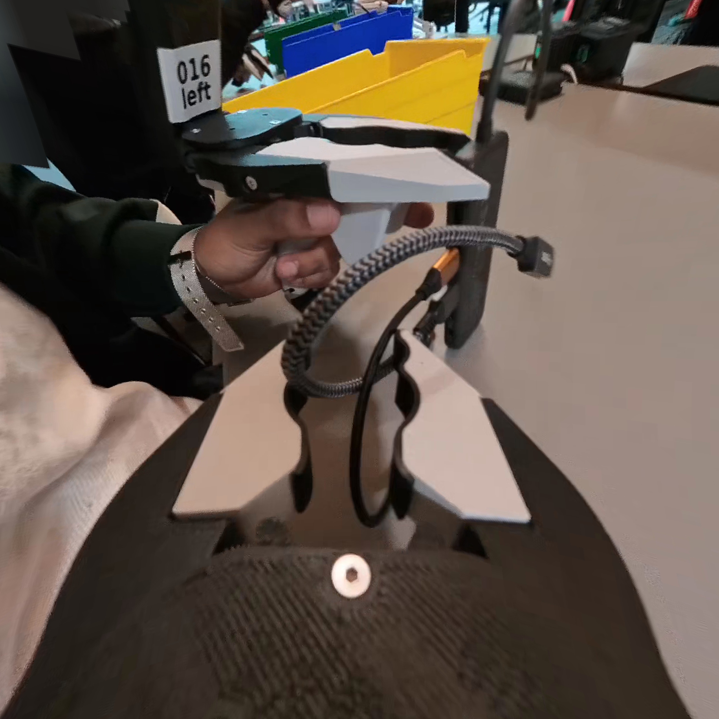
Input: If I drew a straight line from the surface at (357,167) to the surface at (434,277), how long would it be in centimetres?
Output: 5.8 cm
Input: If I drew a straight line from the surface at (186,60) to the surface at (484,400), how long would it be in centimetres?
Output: 20.7 cm
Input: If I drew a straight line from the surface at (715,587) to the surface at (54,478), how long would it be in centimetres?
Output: 29.1 cm
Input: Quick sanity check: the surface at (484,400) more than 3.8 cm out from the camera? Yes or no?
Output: Yes
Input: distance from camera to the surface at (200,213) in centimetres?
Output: 91.6 cm
